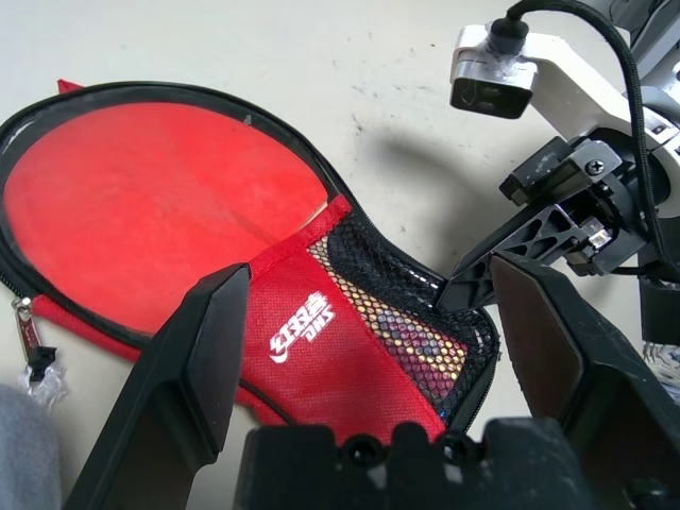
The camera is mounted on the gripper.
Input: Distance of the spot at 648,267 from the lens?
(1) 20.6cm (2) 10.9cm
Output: 1
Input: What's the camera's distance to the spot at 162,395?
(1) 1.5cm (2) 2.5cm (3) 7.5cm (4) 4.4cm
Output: 3
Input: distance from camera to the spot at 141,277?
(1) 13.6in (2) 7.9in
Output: 2
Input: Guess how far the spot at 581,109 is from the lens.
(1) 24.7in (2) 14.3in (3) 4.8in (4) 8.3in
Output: 4
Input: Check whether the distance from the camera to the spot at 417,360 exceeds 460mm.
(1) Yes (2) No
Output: 2
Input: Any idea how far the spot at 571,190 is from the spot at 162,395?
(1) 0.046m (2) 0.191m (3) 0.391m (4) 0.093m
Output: 2
